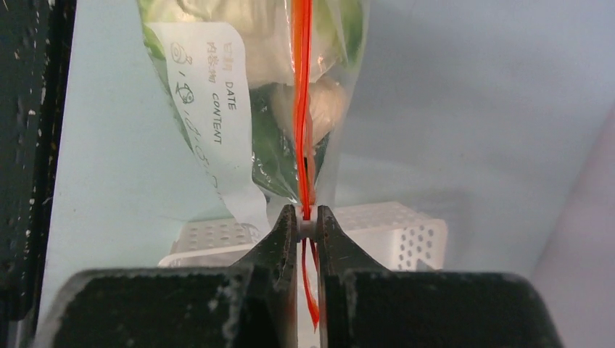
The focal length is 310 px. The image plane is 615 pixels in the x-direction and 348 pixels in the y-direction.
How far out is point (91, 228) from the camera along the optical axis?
0.314 meters

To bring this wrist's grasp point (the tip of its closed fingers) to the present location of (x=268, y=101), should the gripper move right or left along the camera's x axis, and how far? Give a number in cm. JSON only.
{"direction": "left", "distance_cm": 1.8}

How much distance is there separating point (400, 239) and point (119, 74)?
36.2cm

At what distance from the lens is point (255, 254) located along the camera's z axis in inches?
3.36

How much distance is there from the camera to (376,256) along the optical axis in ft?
1.404

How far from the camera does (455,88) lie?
15.63 inches

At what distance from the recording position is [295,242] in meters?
0.095

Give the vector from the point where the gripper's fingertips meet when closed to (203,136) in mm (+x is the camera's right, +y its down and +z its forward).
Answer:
(-53, -37, 7)

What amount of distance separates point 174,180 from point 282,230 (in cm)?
25.7

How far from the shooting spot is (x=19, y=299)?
1.015 ft

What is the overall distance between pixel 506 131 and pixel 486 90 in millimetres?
75

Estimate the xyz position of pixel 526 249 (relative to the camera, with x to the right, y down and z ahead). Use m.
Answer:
(0.372, 0.127, 0.532)

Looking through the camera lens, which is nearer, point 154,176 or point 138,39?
point 138,39

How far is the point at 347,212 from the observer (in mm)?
372

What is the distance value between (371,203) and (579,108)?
1.213 ft

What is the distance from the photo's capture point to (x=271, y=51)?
0.135 m

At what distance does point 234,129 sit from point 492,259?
0.522m

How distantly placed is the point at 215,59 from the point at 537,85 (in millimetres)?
479

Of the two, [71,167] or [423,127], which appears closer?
[71,167]

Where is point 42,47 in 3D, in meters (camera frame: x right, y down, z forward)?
(-0.226, -0.108, 0.261)

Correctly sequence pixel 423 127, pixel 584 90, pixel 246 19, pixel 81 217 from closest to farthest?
pixel 246 19
pixel 81 217
pixel 423 127
pixel 584 90

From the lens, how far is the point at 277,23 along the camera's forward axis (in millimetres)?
132

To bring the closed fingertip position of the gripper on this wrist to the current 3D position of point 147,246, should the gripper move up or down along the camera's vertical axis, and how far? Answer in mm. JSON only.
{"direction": "down", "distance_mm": 60}

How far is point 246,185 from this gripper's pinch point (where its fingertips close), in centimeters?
3.5

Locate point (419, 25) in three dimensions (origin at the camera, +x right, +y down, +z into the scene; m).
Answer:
(0.127, -0.173, 0.359)

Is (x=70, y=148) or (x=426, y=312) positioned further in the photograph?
(x=70, y=148)

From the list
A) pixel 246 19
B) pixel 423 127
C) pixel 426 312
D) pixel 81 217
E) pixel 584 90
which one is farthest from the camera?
pixel 584 90
